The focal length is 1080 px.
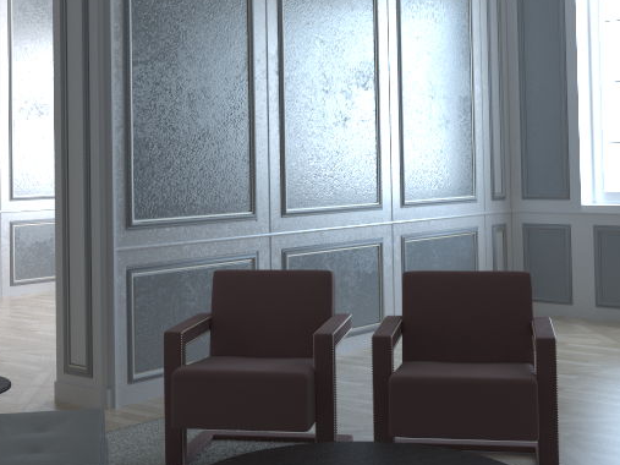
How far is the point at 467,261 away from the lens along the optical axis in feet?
22.2

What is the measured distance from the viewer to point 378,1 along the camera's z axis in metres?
6.00

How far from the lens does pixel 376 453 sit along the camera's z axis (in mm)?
2987

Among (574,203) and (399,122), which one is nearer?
(399,122)

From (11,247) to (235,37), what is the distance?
4038 mm

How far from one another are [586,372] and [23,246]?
4.92 m

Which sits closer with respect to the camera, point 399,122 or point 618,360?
point 618,360

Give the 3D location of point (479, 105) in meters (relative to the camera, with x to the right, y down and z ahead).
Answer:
(1.08, -0.80, 6.85)

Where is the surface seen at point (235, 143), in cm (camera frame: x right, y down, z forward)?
(-36, -42, 515)

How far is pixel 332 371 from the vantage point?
3564 mm

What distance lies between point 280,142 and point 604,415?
2.02m

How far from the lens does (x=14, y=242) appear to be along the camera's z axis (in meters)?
8.50

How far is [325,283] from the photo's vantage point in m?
3.94

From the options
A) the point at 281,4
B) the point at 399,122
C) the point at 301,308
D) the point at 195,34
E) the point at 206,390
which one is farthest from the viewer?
the point at 399,122

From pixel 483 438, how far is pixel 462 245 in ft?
11.3

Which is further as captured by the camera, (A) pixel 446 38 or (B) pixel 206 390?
(A) pixel 446 38

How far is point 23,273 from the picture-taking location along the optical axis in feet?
28.2

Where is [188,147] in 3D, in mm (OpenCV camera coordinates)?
(-552, -387, 4919)

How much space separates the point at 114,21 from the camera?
4.56 m

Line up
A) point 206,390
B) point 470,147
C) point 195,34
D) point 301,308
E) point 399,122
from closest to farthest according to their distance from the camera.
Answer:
point 206,390, point 301,308, point 195,34, point 399,122, point 470,147

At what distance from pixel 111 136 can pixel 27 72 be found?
429 centimetres

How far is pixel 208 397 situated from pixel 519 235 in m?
4.04

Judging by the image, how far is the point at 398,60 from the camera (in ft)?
20.2
